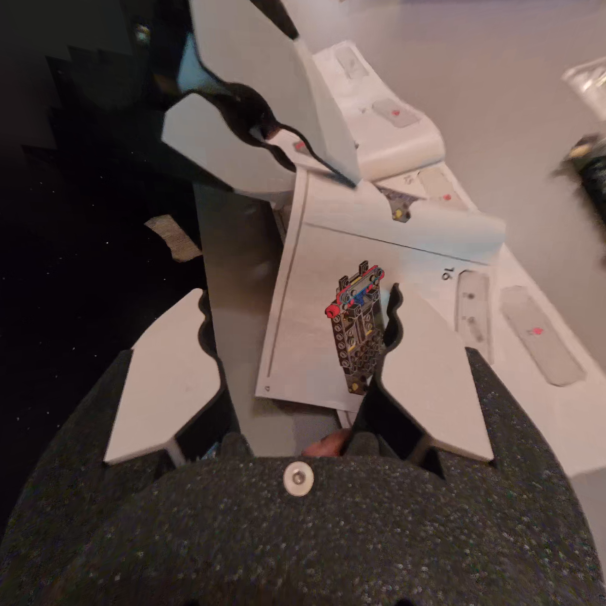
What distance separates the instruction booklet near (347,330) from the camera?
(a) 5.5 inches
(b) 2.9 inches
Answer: (a) 5.5 inches
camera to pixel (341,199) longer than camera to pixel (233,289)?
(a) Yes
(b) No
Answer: (b) No
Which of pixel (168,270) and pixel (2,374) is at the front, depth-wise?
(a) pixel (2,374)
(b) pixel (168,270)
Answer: (a) pixel (2,374)
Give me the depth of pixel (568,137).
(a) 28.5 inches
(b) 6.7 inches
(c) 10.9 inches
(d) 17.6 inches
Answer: (b) 6.7 inches
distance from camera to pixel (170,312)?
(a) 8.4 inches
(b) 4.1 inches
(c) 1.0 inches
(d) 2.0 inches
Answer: (b) 4.1 inches
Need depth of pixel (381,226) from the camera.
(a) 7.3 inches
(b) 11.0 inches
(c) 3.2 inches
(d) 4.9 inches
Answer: (d) 4.9 inches
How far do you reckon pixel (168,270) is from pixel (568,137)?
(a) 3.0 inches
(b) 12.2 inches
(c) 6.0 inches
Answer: (b) 12.2 inches
